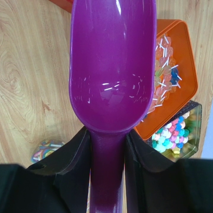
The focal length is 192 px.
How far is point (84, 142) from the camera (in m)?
0.104
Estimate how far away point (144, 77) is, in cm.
10.4
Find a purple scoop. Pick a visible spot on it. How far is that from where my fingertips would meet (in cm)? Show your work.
Where the fingertips would meet: at (105, 128), depth ≈ 14.9 cm
Purple scoop: at (111, 67), depth ≈ 10.5 cm
Forward = object depth - fingertip depth = 10.5 - 14.9 = -4.4 cm
Right of the fingertips ≈ 0.3 cm
Down from the fingertips ≈ -3.8 cm
Distance = √(forward² + right² + down²) = √((-4.4)² + 0.3² + (-3.8)²) = 5.8 cm
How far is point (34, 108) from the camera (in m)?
0.318
